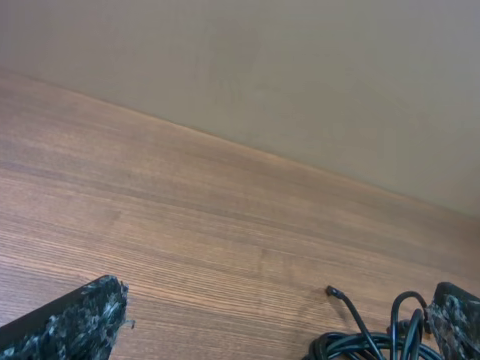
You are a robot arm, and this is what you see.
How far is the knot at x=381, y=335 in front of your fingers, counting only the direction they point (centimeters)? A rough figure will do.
Approx. 13 cm.
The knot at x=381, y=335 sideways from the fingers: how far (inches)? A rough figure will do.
4 in to the right, approximately.
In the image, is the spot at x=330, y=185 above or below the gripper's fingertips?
In the image, the spot at x=330, y=185 is above the gripper's fingertips.
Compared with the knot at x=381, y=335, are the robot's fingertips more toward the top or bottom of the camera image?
The robot's fingertips are closer to the top edge than the knot at x=381, y=335.
